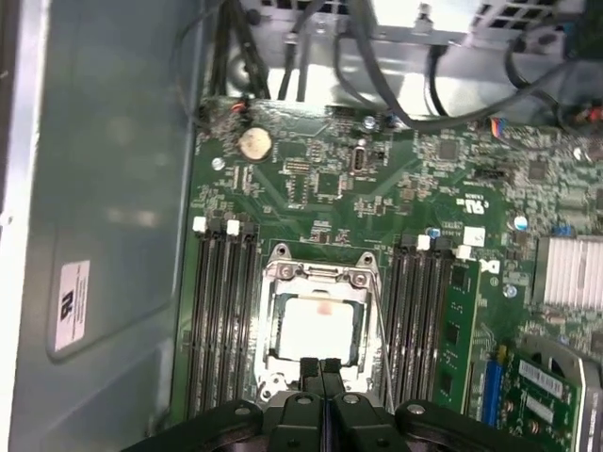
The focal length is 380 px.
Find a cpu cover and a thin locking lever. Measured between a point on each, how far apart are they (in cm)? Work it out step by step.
Cpu cover: at (316, 275), depth ~ 23.5 cm
Thin locking lever: at (382, 330), depth ~ 23.8 cm
Offset across the image ~ 5.6 cm
Depth offset = 23.8 - 23.5 = 0.3 cm
Straight-line distance = sqrt(offset across the image**2 + depth offset**2) = sqrt(5.6**2 + 0.3**2) = 5.6 cm
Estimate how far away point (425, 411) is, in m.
0.106
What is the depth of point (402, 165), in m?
0.239
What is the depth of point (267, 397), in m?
0.236
